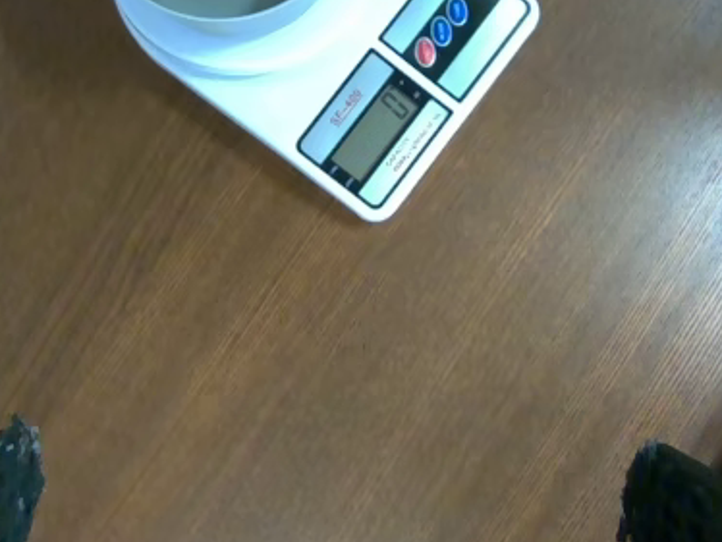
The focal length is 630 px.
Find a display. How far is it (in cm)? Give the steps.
Pixel: (387, 116)
Edge pixels: (344, 171), (404, 95)
Size in the image = √((404 − 344)² + (171 − 95)²) = 97 px
Actual size ≈ 5.2 cm
Distance from the camera = focal length × actual size ÷ size in the image = 630 × 5.2 ÷ 97 = 33.8 cm
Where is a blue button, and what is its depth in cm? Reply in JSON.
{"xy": [460, 10], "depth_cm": 33.6}
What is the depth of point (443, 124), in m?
0.334
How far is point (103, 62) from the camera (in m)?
0.358
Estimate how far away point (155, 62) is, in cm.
34.1
